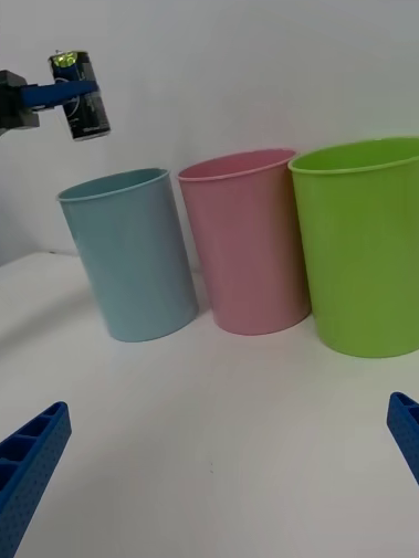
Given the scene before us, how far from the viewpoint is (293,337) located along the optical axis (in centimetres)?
56.6

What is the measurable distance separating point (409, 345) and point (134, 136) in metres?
0.544

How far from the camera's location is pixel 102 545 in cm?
35.9

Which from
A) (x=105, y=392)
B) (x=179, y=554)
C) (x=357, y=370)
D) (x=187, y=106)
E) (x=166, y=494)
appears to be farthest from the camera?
(x=187, y=106)

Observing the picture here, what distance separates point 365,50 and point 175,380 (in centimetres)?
43.4

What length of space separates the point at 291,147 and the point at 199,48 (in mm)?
186

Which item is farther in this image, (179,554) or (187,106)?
(187,106)

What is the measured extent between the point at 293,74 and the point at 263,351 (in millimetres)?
346

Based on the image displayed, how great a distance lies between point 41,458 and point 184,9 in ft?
2.003

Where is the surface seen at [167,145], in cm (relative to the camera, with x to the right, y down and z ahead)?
(-6.7, -21.7, 71.2)

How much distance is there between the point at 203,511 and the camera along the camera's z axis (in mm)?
366

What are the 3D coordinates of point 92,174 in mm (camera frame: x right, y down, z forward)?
(-230, -206, 867)

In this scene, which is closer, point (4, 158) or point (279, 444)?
point (279, 444)

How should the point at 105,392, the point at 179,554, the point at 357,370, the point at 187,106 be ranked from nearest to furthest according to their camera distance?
the point at 179,554 → the point at 357,370 → the point at 105,392 → the point at 187,106

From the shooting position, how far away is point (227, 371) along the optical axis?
52.8 centimetres

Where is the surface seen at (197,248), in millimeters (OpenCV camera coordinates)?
(-15, -40, 570)

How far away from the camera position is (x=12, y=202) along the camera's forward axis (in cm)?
113.0

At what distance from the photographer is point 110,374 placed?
57.4 centimetres

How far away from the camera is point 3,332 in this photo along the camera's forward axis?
0.763 meters

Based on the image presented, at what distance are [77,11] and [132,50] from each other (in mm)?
120

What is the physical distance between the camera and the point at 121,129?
29.76 inches

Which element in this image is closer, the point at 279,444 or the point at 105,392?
the point at 279,444

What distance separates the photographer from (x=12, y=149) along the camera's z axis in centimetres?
101.4
